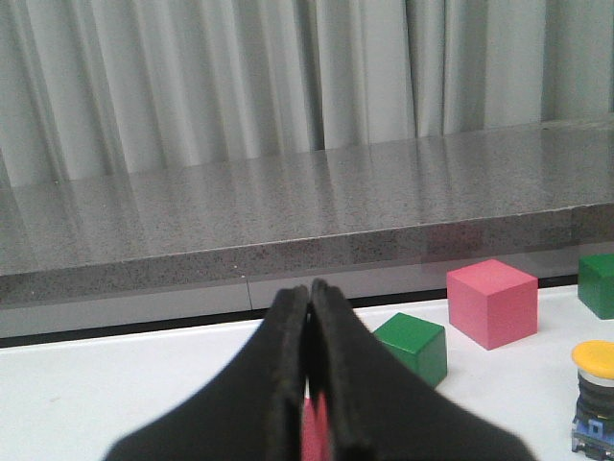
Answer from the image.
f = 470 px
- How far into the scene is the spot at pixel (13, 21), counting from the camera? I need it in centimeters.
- 109.5 centimeters from the camera.
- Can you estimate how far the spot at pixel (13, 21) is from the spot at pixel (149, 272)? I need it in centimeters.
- Just about 89.3 centimeters.
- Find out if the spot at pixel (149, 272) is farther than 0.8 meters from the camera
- no
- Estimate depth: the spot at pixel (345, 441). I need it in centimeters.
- That's 6.0 centimeters.
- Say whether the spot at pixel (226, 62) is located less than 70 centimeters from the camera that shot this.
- no
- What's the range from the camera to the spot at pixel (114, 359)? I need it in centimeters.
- The spot at pixel (114, 359) sits about 52.6 centimeters away.
